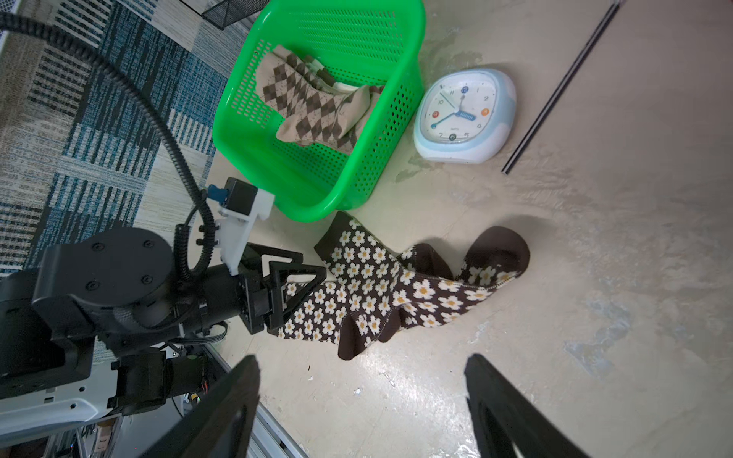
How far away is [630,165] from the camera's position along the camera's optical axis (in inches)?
8.60

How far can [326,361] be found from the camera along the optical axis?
1.174ft

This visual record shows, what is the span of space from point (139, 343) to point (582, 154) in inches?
17.19

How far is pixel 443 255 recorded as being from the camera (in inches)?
11.56

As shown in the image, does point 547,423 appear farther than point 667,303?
No

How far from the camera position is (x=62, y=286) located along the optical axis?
6.62 inches

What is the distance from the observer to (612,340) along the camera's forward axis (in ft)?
0.673

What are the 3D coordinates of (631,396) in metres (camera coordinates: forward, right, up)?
(0.194, 0.203, -0.119)

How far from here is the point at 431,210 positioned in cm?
31.2

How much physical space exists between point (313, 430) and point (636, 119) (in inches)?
18.71

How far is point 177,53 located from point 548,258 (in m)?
0.854

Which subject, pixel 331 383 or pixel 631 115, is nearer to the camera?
pixel 631 115

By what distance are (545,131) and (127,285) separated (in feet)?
1.257

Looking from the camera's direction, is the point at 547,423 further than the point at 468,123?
No

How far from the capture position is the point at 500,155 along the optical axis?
278mm

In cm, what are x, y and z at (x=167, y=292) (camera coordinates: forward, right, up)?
(20.4, -15.5, -4.8)

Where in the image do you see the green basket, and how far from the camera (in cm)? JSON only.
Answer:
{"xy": [317, 209], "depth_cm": 28.3}

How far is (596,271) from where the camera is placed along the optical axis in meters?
0.218
